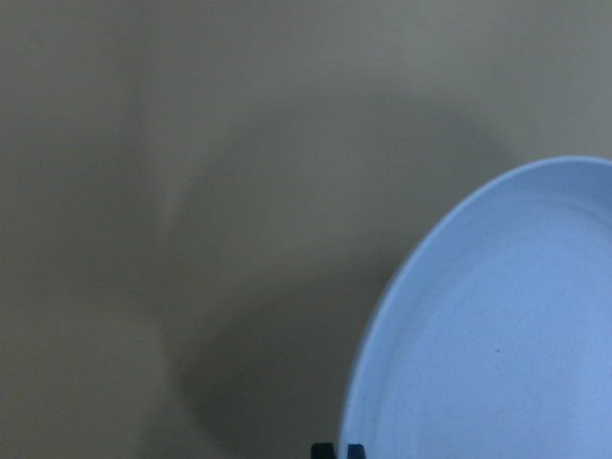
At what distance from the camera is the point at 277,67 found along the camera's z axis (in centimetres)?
21.4

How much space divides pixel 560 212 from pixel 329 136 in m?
0.115

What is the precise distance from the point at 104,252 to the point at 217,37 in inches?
4.34

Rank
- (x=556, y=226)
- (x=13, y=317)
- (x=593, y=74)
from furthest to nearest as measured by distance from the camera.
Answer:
1. (x=593, y=74)
2. (x=556, y=226)
3. (x=13, y=317)

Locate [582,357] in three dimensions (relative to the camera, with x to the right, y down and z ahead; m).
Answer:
(0.133, 0.060, 0.213)

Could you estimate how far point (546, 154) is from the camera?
0.263 metres

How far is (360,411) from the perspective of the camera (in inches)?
6.97

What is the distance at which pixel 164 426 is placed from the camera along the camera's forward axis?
0.202 m

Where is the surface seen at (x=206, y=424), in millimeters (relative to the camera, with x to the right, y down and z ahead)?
(-47, 90, 208)

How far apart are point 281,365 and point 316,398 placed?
0.083ft

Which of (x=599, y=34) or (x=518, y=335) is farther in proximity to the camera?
(x=599, y=34)

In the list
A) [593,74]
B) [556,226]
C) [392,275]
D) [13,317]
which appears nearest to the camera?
[13,317]

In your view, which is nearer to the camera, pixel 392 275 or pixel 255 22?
pixel 255 22

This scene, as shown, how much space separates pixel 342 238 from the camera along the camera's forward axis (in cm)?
22.7

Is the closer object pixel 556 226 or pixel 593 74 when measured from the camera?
pixel 556 226

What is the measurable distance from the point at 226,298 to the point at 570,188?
16.6cm

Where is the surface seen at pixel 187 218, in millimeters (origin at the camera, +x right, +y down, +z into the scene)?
(-54, -6, 204)

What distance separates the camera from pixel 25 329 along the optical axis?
186 mm

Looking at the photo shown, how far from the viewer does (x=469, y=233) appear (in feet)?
0.636

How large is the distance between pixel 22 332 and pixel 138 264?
0.053 m

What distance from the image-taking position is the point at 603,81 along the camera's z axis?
0.274m

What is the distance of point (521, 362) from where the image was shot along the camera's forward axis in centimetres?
20.5
